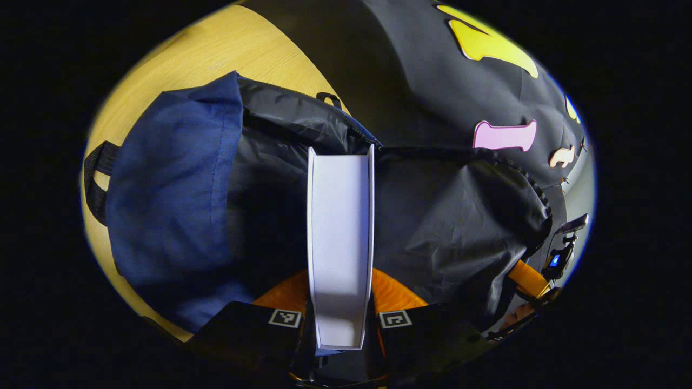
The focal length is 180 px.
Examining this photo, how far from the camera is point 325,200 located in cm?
10.5

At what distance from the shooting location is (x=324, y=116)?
0.168 meters

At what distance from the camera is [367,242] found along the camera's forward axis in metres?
0.103

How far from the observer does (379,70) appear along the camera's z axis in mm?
267

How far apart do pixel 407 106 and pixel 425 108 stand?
47mm

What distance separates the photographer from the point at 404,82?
283 millimetres

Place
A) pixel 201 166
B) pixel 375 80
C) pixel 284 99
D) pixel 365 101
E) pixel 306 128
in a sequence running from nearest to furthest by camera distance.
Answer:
pixel 201 166, pixel 284 99, pixel 306 128, pixel 375 80, pixel 365 101

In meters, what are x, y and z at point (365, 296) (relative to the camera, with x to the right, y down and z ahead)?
(0.014, 0.077, 0.099)

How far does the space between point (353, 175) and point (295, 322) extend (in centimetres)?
9.9

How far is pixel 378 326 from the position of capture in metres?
0.060

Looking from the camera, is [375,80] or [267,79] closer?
[267,79]

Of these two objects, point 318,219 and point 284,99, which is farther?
point 284,99

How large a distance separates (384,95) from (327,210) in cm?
39.1

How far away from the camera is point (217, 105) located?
8.5cm

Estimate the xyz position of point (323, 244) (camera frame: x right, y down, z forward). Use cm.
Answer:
(-1.3, 3.3, 10.2)

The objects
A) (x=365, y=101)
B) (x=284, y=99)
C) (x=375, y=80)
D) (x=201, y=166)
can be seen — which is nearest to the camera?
(x=201, y=166)

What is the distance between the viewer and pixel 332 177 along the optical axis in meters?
0.106

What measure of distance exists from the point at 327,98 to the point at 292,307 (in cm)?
41.0

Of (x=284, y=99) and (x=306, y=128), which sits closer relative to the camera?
(x=284, y=99)

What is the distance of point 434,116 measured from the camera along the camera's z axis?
364 mm

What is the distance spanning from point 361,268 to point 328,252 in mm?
24

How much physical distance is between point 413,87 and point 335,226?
0.386 metres

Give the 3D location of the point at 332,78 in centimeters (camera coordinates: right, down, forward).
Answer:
(-3.0, -32.1, 31.6)
